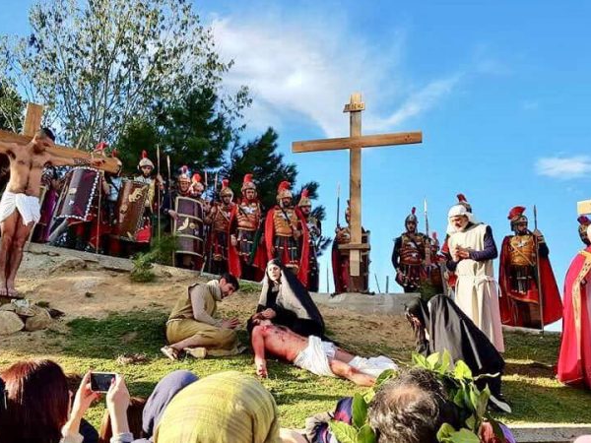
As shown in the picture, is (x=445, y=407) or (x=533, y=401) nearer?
(x=445, y=407)

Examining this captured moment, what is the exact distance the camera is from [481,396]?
5.40 ft

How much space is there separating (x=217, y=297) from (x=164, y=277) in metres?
3.31

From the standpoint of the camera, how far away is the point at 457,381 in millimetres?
1708

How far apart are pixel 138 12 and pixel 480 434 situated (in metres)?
21.8

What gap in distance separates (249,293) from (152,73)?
47.5 feet

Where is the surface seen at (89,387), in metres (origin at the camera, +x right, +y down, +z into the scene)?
(-0.70, 0.56, 2.20)

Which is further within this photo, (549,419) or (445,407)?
(549,419)

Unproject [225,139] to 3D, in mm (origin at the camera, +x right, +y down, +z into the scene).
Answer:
(-2114, -2469, 19567)

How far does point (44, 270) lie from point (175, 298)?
2645 millimetres

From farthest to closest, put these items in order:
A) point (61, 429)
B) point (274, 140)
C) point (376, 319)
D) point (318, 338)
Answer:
point (274, 140)
point (376, 319)
point (318, 338)
point (61, 429)

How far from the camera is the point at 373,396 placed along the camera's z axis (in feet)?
5.65

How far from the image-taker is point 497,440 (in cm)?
201

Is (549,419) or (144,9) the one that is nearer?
(549,419)

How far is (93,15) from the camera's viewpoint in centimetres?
2136

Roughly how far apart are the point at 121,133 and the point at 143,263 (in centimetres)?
1178

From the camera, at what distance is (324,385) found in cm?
586

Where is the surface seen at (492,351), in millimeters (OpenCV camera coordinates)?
(1602, 1059, 5267)

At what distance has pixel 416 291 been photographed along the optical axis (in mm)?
11185

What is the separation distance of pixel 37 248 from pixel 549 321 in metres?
8.47

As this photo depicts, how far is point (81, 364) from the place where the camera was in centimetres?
613

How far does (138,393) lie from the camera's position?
207 inches

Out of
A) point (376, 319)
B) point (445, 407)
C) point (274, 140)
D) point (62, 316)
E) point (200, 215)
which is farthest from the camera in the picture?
point (274, 140)
